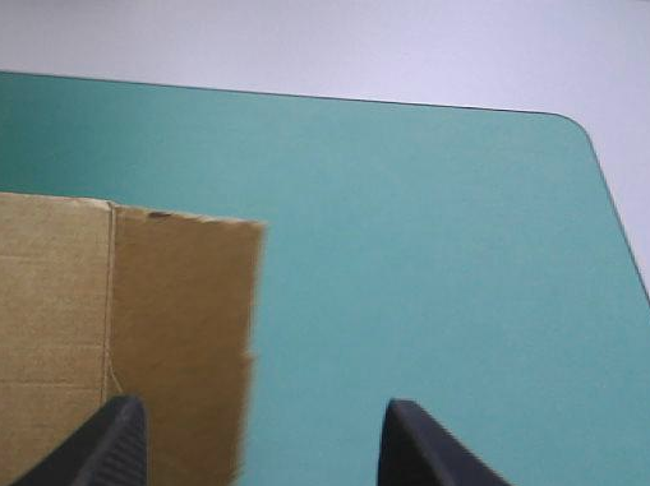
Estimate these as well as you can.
gripper advance to level with the box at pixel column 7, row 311 (cm) = 20
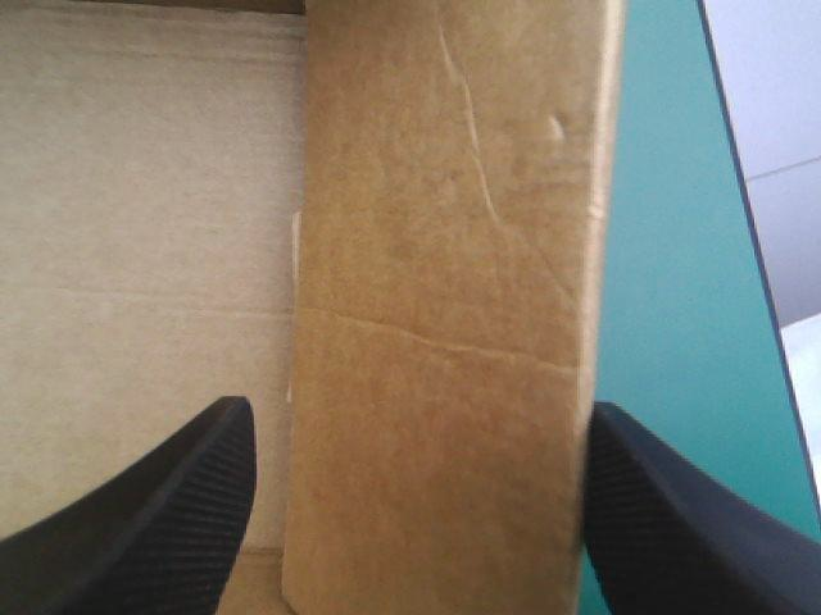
gripper advance to level with the teal-green cover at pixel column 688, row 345 (cm) = 9
